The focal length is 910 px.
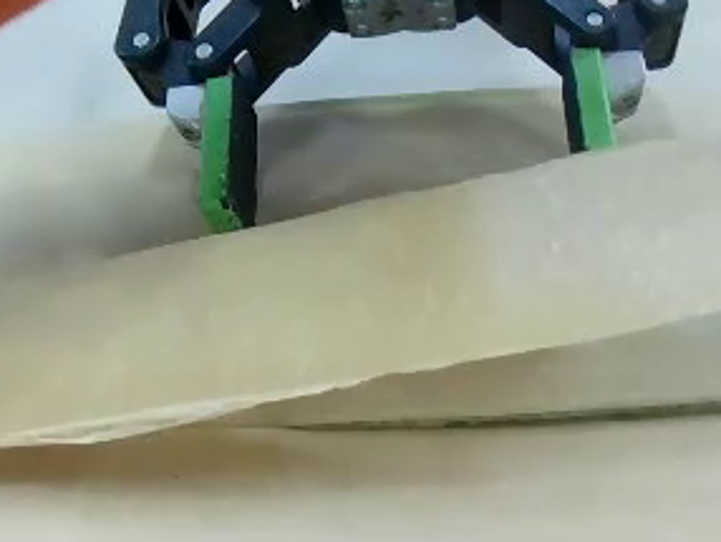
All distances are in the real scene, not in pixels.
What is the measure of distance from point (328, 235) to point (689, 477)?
89mm

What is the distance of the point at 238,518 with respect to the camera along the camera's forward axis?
0.573 feet

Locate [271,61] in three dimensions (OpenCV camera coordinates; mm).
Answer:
(-24, -58, 248)

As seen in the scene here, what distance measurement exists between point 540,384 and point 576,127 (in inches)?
2.58

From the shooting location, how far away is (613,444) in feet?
0.598

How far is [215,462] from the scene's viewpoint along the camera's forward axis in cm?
18.6

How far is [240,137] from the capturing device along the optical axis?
234 mm

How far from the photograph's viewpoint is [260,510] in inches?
6.92

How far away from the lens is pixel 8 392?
0.190 metres

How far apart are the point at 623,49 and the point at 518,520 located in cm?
12.2

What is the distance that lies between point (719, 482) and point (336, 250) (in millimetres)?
91

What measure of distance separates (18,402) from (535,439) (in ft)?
0.364

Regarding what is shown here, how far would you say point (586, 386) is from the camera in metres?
0.192

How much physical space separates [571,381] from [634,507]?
0.134 feet

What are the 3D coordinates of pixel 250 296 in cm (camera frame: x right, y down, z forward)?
(-2.3, 0.5, 19.1)

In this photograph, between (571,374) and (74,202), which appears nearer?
(571,374)

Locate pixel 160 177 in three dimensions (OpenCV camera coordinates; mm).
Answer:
(-59, -28, 266)

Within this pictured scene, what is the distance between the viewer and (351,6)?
248 mm

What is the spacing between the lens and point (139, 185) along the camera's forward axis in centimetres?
26.3
